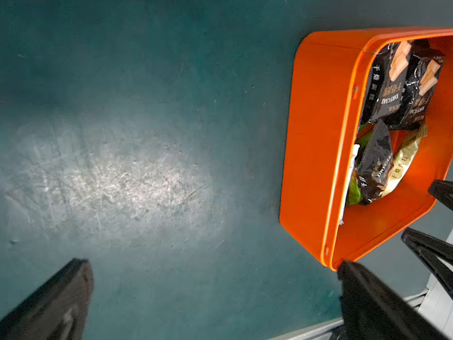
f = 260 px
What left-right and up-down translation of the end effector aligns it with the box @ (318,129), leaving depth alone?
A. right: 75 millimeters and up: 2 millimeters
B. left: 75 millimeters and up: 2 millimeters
A.
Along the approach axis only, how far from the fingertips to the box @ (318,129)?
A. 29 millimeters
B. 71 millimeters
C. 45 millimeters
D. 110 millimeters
D.
